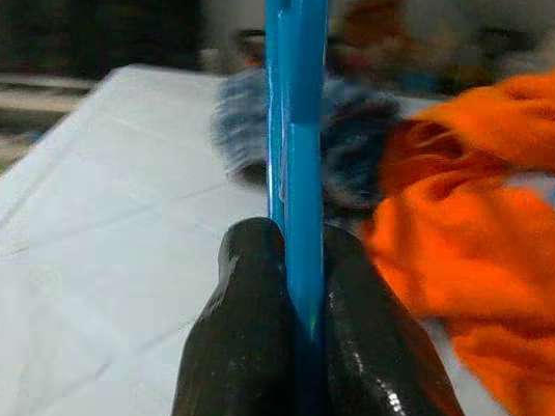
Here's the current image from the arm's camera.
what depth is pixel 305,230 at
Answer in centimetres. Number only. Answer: 7.3
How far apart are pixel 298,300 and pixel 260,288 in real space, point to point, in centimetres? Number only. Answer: 0.7
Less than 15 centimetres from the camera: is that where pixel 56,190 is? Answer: Nope
